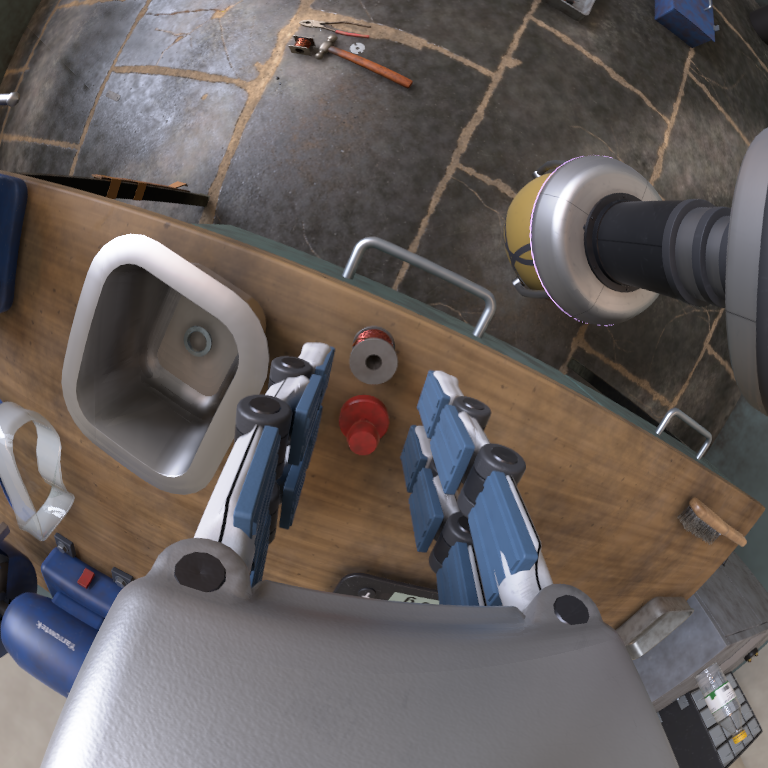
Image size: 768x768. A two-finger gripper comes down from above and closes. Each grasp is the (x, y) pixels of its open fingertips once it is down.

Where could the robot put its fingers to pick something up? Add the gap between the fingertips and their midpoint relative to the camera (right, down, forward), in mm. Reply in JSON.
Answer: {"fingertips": [[337, 350], [412, 350]], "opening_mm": 50, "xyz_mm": [-6, -22, 242]}

